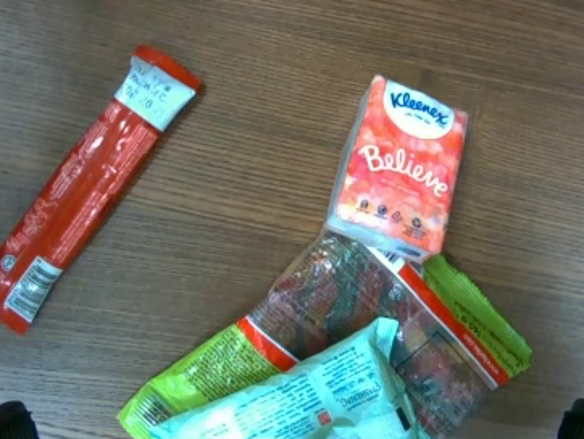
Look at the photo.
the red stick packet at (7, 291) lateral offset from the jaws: 14.2 cm left
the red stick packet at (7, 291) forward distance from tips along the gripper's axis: 14.5 cm
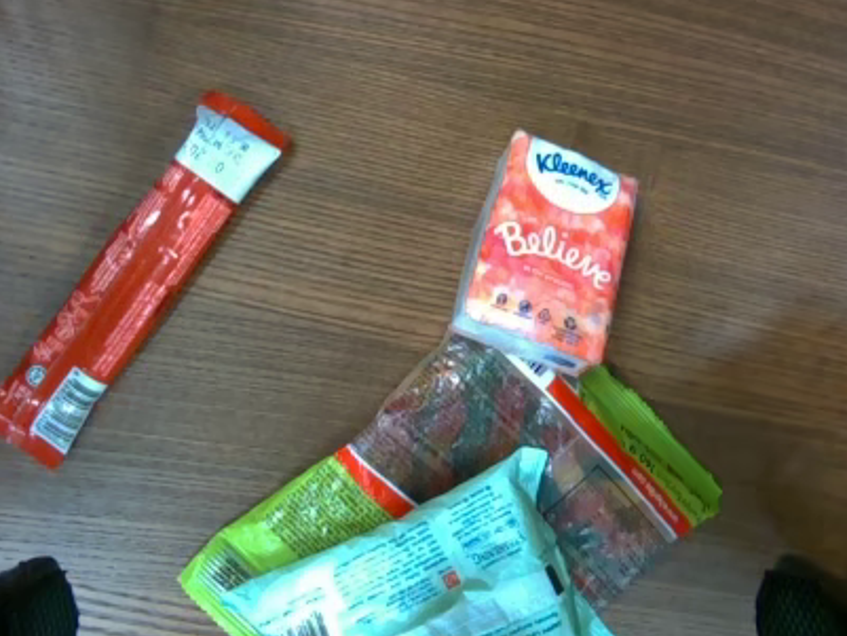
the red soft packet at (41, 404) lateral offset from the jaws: 13.9 cm left
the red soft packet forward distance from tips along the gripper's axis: 14.6 cm
